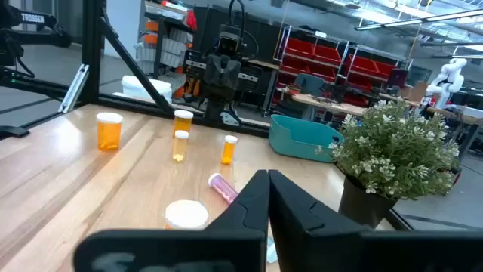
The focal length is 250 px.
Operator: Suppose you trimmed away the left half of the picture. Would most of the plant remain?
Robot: yes
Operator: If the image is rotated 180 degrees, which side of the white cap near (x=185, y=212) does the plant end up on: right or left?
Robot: left
